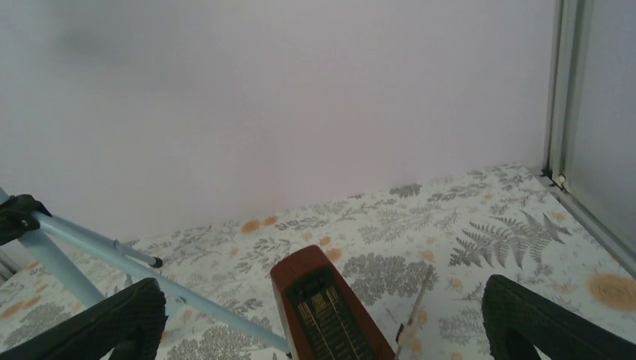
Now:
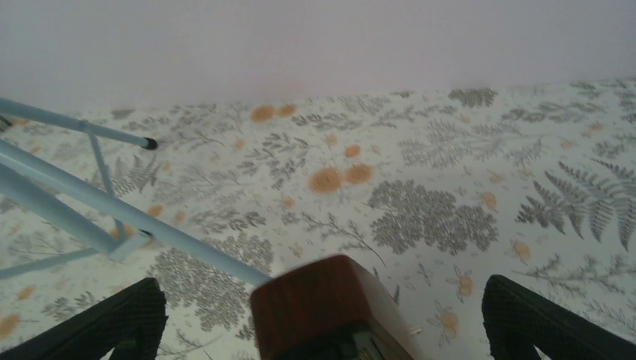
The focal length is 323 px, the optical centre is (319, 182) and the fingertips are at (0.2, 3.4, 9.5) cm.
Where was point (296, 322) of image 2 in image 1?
[296, 272]
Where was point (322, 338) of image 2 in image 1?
[310, 275]
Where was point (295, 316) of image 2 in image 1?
[296, 270]
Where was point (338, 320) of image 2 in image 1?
[316, 266]
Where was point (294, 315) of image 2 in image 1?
[295, 270]
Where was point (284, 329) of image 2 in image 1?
[291, 276]
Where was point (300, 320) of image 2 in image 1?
[298, 271]
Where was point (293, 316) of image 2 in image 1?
[294, 271]
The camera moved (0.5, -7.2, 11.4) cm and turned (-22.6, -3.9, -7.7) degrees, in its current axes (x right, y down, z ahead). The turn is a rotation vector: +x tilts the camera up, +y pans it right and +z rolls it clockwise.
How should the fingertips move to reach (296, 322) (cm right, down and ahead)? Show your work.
In image 1: (296, 272)
Lens distortion: small
Corrected for the turn = (296, 272) rotated by (22.6, 3.9, 7.7) degrees = (316, 140)
Parallax in y = 140 - 322 = -182 px
Pixels from centre = 140 - 182 = -42 px
Depth = (focal length * move down - pixels from centre * move ahead) / parallax = (323 * (-7.2) - (-42) * 11.4) / (-182) = (-2325.6 - (-478.8)) / (-182) = -1846.8 / (-182) = 10.1 cm
Right of the camera = (x - centre x) * depth / focal length = (296 - 319) * 10.1 / 323 = -0.7 cm
Down from the camera = (y - centre y) * depth / focal length = (322 - 182) * 10.1 / 323 = 4.4 cm
Offset = (right, down, depth) - fingertips = (-0.7, 4.4, 10.1) - (0.2, 3.4, 9.5) = (-0.9, 1.0, 0.6) cm
Would closing now pinch that exact spot? maybe
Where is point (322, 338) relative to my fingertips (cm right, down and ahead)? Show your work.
In image 1: (310, 275)
Lens distortion: small
Corrected for the turn = (310, 275) rotated by (22.6, 3.9, 7.7) degrees = (329, 145)
Parallax in y = 145 - 338 = -193 px
Pixels from centre = 145 - 182 = -37 px
Depth = (focal length * move down - pixels from centre * move ahead) / parallax = (323 * (-7.2) - (-37) * 11.4) / (-193) = (-2325.6 - (-421.8)) / (-193) = -1903.8 / (-193) = 9.9 cm
Right of the camera = (x - centre x) * depth / focal length = (322 - 319) * 9.9 / 323 = 0.1 cm
Down from the camera = (y - centre y) * depth / focal length = (338 - 182) * 9.9 / 323 = 4.8 cm
Offset = (right, down, depth) - fingertips = (0.1, 4.8, 9.9) - (0.2, 3.4, 9.5) = (-0.1, 1.4, 0.4) cm
Would closing now pinch that exact spot? maybe
